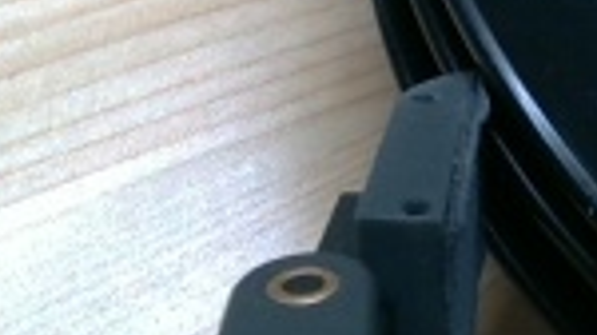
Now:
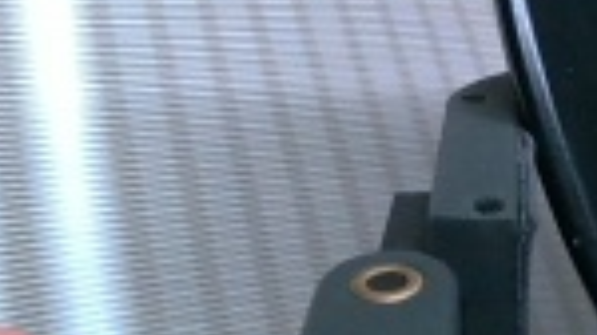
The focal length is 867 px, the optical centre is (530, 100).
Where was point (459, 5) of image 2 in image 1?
out of view
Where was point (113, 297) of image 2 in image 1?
out of view
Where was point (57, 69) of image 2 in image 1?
out of view
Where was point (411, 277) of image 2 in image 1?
on the gripper
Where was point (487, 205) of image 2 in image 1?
on the gripper
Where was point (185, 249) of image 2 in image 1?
out of view
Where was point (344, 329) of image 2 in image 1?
on the gripper
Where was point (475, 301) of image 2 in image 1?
on the gripper
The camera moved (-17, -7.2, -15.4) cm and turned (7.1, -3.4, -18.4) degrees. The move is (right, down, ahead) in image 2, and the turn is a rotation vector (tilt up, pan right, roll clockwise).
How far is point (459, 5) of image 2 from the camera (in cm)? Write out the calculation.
Same point in image 1: out of view, so can't triangulate
Depth by eye ≈ 26.8 cm
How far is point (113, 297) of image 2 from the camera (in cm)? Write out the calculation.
Same point in image 1: out of view, so can't triangulate
Depth by eye ≈ 17.8 cm
